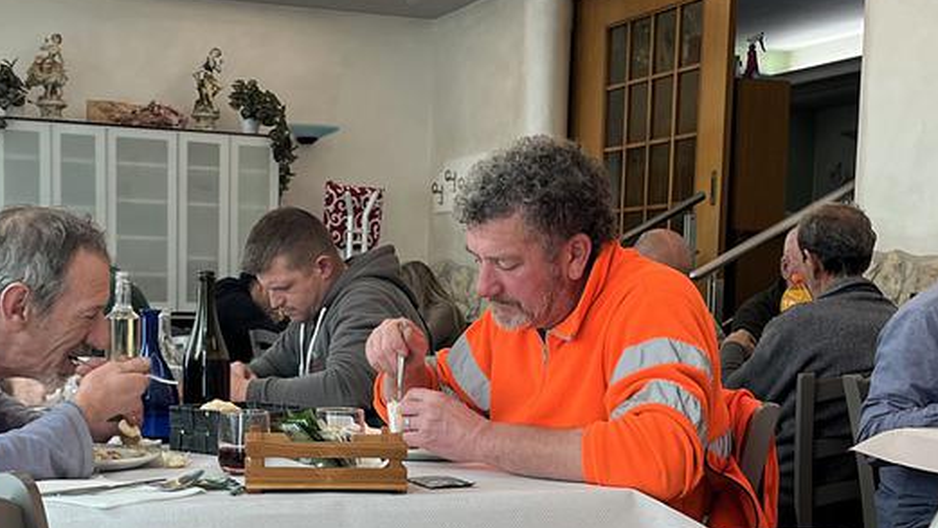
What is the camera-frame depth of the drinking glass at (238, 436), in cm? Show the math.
Edge pixels: (239, 407), (239, 473)
Real span parallel to the image plane ≈ 10.5 cm
Span in the image = 473 − 407 = 66 px
Focal length ≈ 1330 px
Distance from the camera = focal length × real span ÷ span in the image = 1330 × 10.5 ÷ 66 = 211.6 cm
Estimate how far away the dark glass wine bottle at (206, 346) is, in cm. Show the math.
Edge pixels: (206, 271), (206, 403)
Real span parallel to the image plane ≈ 31.7 cm
Span in the image = 403 − 271 = 132 px
Distance from the camera = focal length × real span ÷ span in the image = 1330 × 31.7 ÷ 132 = 319.4 cm
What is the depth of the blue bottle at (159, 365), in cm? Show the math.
Edge pixels: (158, 309), (159, 441)
Real span parallel to the image plane ≈ 26.8 cm
Span in the image = √((159 − 158)² + (441 − 309)²) = 132 px
Distance from the camera = focal length × real span ÷ span in the image = 1330 × 26.8 ÷ 132 = 270.0 cm
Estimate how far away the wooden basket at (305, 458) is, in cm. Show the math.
Edge pixels: (244, 460), (406, 460)
Real span parallel to the image plane ≈ 23.3 cm
Span in the image = 406 − 244 = 162 px
Distance from the camera = focal length × real span ÷ span in the image = 1330 × 23.3 ÷ 162 = 191.3 cm
